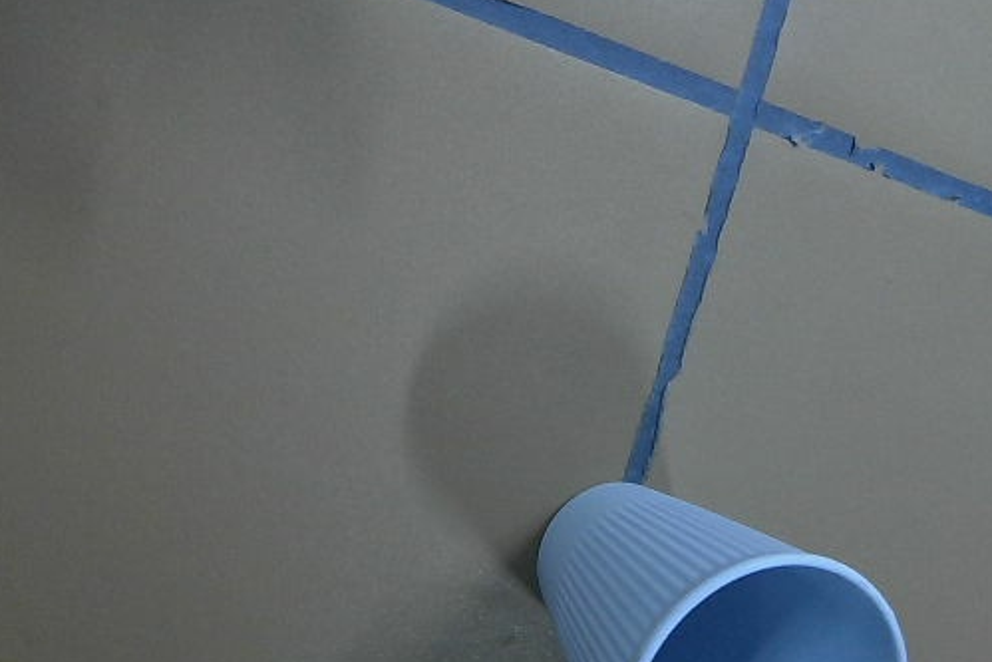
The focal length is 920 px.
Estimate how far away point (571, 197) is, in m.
0.311
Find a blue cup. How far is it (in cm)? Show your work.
Location: (778, 633)
Edge pixels: (557, 625), (897, 625)
Span in pixels = 897 - 557 = 340 px
Actual span ~ 9.6 cm
Depth = focal length * actual span / span in pixels = 920 * 9.6 / 340 = 26.0 cm
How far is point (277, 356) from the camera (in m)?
0.286
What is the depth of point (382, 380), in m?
0.297
